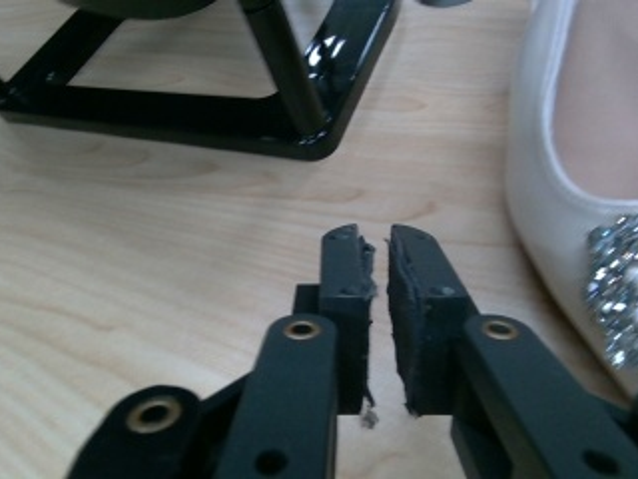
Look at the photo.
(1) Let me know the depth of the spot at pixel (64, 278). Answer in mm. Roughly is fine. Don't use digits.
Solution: Two hundred twenty-four millimetres.
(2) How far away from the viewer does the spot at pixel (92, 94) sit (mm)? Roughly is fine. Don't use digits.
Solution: Two hundred eighty-nine millimetres.
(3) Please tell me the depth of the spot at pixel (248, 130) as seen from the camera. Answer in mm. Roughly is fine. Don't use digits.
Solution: Two hundred twenty-five millimetres.
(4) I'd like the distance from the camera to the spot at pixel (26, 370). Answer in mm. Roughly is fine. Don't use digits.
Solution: Two hundred one millimetres.
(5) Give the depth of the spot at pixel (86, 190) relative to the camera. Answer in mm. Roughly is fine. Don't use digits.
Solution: Two hundred fifty-five millimetres.
